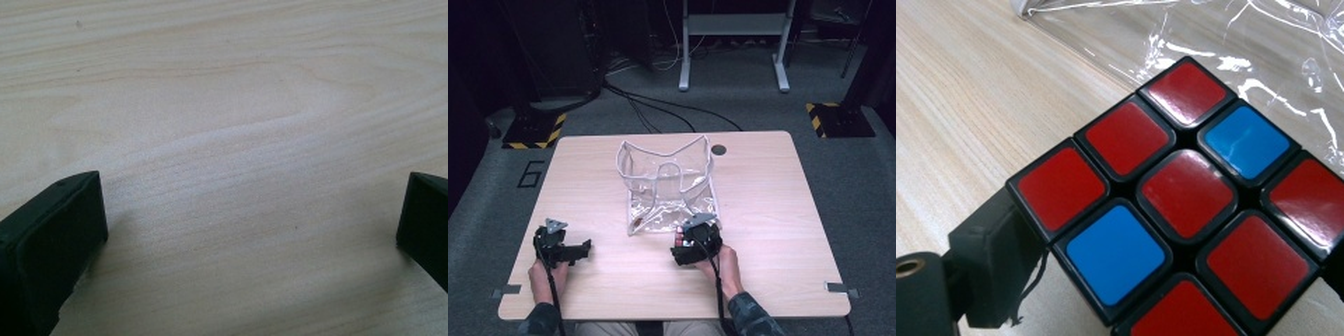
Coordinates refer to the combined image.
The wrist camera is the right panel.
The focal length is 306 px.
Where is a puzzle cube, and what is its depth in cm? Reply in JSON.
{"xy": [1188, 200], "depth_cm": 5.6}
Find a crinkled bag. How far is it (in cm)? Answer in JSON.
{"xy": [1295, 63], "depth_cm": 15.4}
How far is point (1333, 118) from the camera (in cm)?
13.9
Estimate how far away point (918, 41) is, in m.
0.171
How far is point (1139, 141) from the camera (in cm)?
6.1
